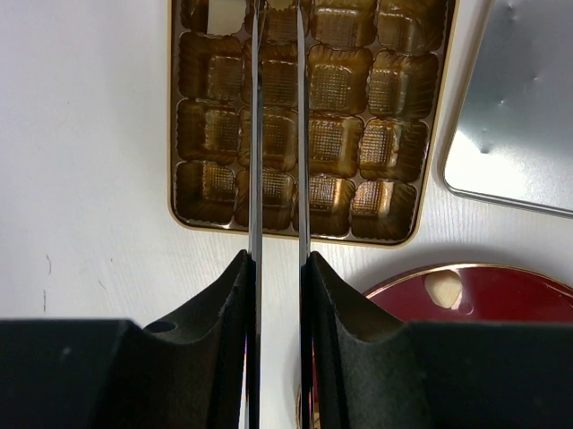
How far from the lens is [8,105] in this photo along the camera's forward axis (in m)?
0.298

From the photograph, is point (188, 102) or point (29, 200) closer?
point (188, 102)

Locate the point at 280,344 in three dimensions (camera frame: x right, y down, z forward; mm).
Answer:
(-6, 125, 342)

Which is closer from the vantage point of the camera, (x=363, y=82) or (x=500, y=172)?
(x=363, y=82)

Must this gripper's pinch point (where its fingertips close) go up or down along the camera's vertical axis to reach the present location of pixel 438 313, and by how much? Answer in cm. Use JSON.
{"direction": "down", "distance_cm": 7.1}

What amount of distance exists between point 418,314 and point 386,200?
12.7 centimetres

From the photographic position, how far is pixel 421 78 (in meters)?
0.241

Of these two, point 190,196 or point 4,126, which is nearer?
point 190,196

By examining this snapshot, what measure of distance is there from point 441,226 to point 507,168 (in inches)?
2.76

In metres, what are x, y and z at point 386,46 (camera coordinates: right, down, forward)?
(0.067, -0.115, 0.235)

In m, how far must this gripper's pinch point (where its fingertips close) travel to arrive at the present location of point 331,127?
0.132

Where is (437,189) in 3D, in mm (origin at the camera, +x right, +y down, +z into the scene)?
(127, -22, 297)

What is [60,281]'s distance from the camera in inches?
13.32

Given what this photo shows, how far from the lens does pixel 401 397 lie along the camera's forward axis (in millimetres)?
39

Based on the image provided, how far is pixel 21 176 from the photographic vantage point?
0.313 meters

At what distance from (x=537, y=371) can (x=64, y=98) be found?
1.168ft

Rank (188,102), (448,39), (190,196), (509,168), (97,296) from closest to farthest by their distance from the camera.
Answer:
(448,39)
(188,102)
(190,196)
(509,168)
(97,296)

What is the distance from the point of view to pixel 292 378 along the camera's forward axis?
351 mm

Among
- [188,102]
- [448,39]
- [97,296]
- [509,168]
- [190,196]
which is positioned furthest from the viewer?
[97,296]

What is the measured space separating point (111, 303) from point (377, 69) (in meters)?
0.316

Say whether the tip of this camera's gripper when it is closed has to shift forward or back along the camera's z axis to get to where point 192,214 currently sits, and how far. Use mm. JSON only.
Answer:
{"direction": "forward", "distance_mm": 114}

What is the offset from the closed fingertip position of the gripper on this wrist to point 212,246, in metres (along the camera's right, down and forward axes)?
(-0.065, 0.009, 0.171)

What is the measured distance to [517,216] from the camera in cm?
29.8

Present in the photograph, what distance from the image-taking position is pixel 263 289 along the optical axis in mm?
329

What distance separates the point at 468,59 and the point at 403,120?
8.4cm

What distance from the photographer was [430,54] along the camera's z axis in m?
0.225

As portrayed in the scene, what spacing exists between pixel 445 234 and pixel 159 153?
258 millimetres
